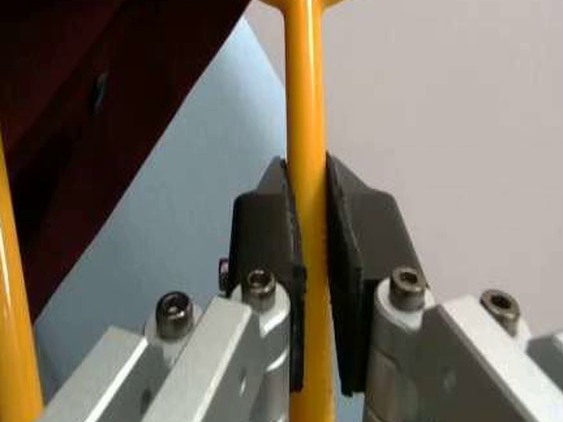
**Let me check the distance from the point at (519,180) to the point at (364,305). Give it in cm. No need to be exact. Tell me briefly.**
roughly 52 cm

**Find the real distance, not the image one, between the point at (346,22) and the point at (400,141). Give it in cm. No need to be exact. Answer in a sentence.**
I get 14 cm.

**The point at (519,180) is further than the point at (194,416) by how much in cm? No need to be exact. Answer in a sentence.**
The gap is 47 cm.

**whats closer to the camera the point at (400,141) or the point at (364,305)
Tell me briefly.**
The point at (364,305).

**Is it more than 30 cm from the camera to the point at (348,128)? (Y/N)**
Y

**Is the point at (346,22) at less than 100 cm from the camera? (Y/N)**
Y

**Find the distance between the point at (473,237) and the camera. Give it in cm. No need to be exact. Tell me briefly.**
Depth: 55 cm.

